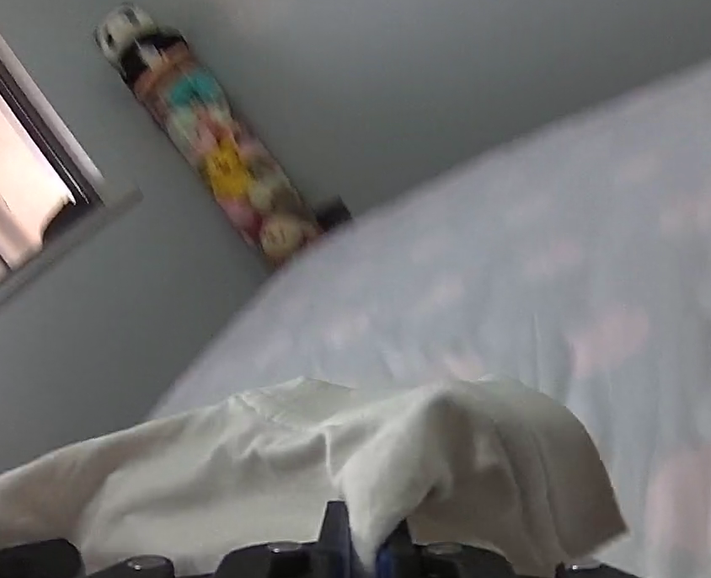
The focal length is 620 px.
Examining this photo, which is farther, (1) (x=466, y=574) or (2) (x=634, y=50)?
(2) (x=634, y=50)

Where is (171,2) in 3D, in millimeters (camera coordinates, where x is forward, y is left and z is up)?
(2133, 682, 1088)

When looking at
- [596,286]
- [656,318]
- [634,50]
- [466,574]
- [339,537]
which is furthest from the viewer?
[634,50]

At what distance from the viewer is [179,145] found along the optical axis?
7.242 feet

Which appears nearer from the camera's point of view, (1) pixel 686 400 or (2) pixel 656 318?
(1) pixel 686 400

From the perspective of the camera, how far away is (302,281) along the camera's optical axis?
1.19 metres

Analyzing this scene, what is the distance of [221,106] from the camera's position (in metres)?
2.17

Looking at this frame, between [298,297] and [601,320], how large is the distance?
700mm

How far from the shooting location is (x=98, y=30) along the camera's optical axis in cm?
214.1

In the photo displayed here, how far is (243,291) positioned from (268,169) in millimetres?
451

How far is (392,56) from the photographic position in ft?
6.23

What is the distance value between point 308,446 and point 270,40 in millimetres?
2118

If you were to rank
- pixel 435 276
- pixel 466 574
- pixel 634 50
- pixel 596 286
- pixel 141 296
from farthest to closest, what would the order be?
pixel 141 296
pixel 634 50
pixel 435 276
pixel 596 286
pixel 466 574

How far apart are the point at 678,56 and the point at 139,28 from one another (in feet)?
5.89

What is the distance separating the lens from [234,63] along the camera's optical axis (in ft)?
7.11

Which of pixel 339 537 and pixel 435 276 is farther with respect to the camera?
pixel 435 276

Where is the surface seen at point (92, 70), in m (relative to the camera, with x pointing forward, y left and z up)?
(2.131, 0.976, 0.842)

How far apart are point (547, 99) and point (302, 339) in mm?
1235

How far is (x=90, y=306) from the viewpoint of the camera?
186.6 centimetres

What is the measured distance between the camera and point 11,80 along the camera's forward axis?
199.2 centimetres

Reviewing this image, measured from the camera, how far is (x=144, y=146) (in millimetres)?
2191

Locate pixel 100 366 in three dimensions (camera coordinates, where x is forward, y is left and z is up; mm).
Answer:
(1822, 782, -220)

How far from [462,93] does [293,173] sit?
736 millimetres
